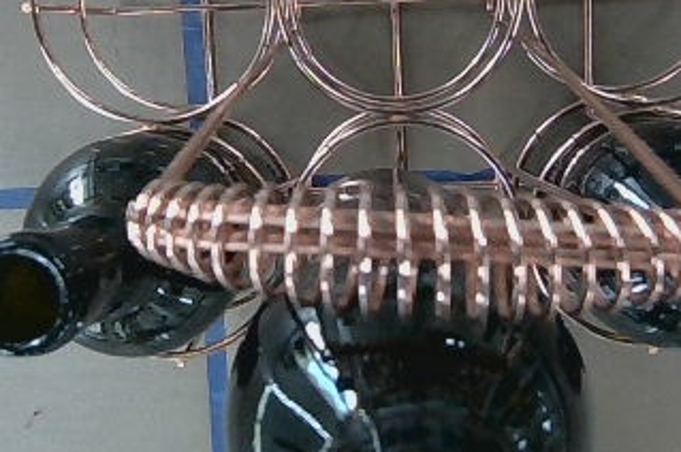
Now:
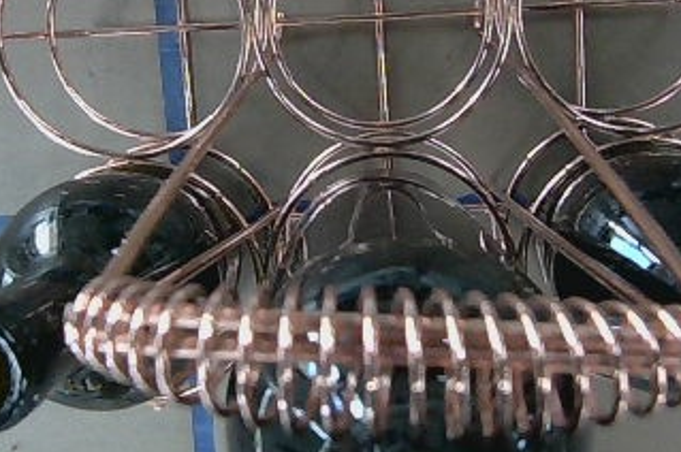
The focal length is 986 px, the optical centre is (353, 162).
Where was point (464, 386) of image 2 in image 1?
[484, 274]
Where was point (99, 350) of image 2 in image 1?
[159, 243]
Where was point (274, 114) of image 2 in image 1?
[294, 88]
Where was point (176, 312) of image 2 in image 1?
[227, 207]
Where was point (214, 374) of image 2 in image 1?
[263, 260]
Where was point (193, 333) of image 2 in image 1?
[243, 227]
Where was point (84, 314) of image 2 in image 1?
[145, 212]
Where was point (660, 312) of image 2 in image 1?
[661, 213]
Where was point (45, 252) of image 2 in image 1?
[81, 203]
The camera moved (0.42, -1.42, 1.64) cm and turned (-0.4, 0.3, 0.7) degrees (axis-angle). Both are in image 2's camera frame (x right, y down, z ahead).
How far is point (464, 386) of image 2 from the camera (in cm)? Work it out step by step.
In image 1: (484, 274)
Lens distortion: small
Corrected for the turn = (484, 274) rotated by (0.4, -0.3, -0.7) degrees = (480, 265)
Parallax in y = 265 - 386 = -121 px
Pixels from centre = 265 - 162 = 103 px
Depth = (focal length * move down - pixels from centre * move ahead) / parallax = (986 * (-1.42) - 103 * 1.64) / (-121) = (-1400.12 - 168.92) / (-121) = -1569.04 / (-121) = 13.0 cm
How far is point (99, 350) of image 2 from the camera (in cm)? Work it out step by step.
In image 1: (159, 243)
Lens distortion: small
Corrected for the turn = (159, 243) rotated by (0.4, -0.3, -0.7) degrees = (155, 239)
Parallax in y = 239 - 350 = -111 px
Pixels from centre = 239 - 162 = 77 px
Depth = (focal length * move down - pixels from centre * move ahead) / parallax = (986 * (-1.42) - 77 * 1.64) / (-111) = (-1400.12 - 126.28) / (-111) = -1526.4 / (-111) = 13.8 cm
